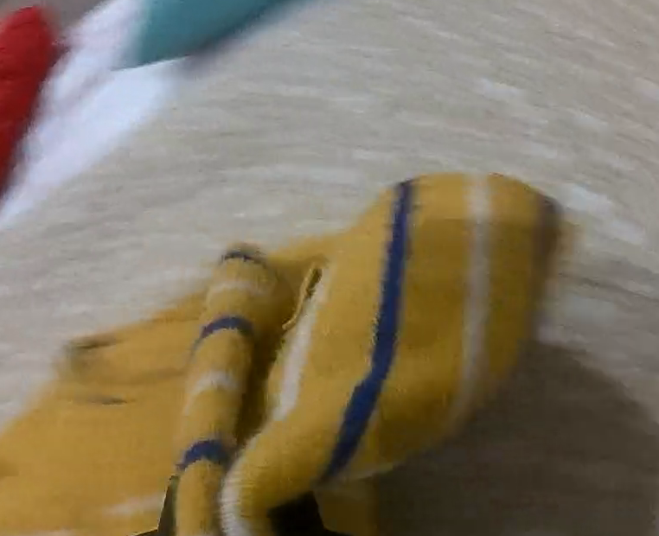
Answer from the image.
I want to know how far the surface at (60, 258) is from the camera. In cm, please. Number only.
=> 33.9
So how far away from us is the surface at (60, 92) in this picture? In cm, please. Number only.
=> 72.5
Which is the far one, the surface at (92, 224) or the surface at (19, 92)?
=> surface at (19, 92)
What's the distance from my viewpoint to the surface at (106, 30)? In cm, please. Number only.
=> 76.6
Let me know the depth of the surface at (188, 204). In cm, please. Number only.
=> 30.2
